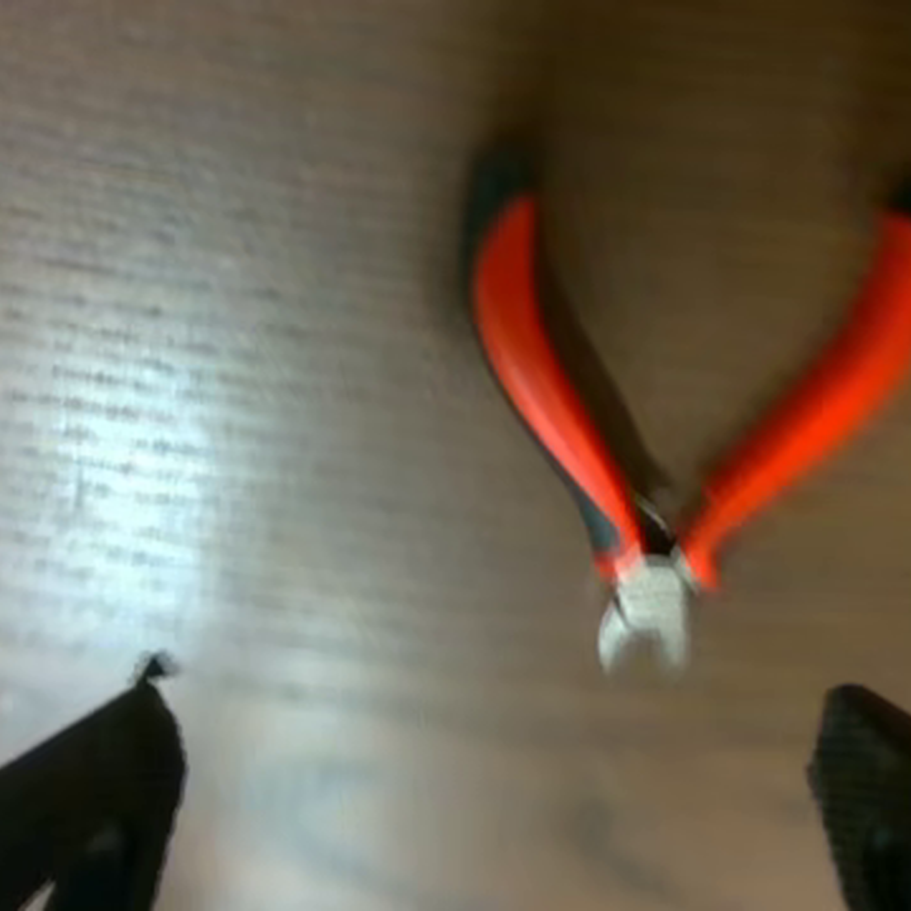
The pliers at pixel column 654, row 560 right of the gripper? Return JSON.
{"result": true}
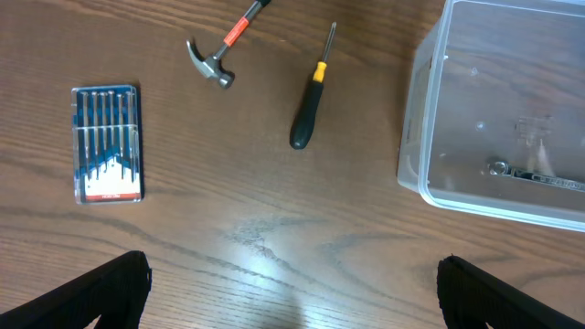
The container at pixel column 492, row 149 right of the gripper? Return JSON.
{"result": true}
